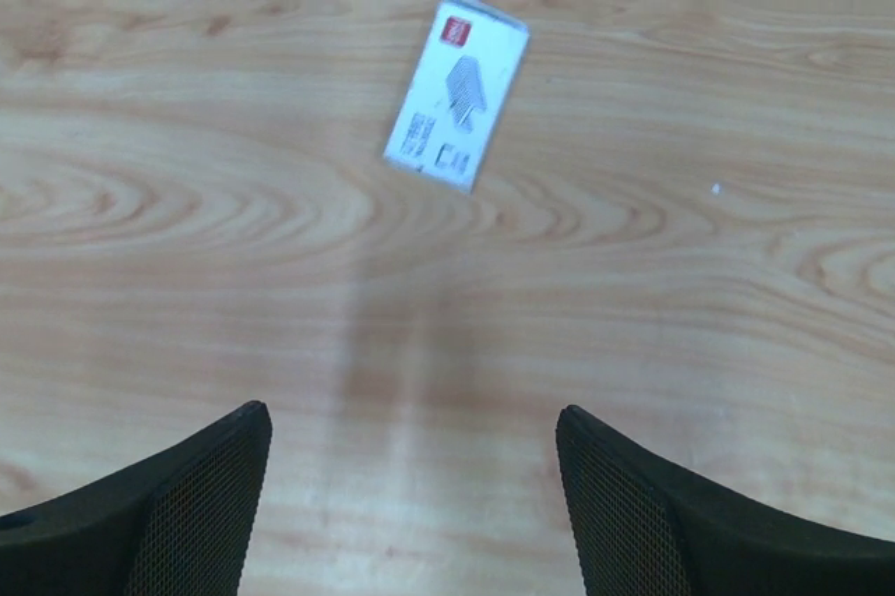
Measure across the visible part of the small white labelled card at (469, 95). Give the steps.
True size ≈ 3.0 cm
Edges: (414, 75), (500, 107)
Apparent size = sqrt((500 - 414)^2 + (107 - 75)^2) = 92 px
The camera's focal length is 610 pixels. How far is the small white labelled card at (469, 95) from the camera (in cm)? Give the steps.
Distance = focal length * true size / apparent size = 610 * 3.0 / 92 = 19.9 cm
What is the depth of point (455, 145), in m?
0.198
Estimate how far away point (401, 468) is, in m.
0.223
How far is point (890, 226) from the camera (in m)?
0.202
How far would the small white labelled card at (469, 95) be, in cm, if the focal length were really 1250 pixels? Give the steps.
Distance = focal length * true size / apparent size = 1250 * 3.0 / 92 = 40.8 cm
